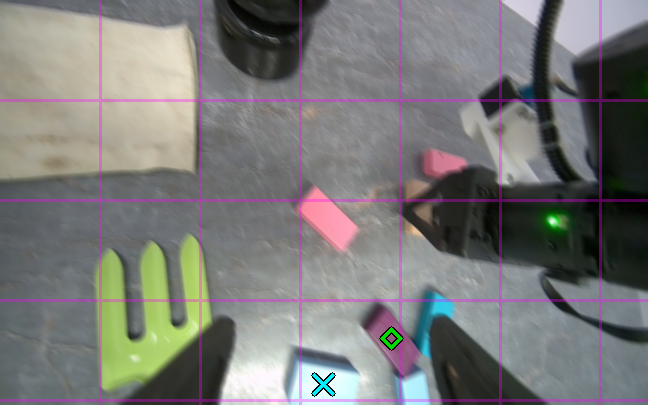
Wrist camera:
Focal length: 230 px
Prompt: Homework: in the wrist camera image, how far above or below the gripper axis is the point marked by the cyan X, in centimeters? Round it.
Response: down 13

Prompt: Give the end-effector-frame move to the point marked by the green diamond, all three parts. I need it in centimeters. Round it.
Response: right 7; down 13; forward 8

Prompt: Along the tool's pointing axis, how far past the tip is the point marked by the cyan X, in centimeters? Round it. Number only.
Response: 4

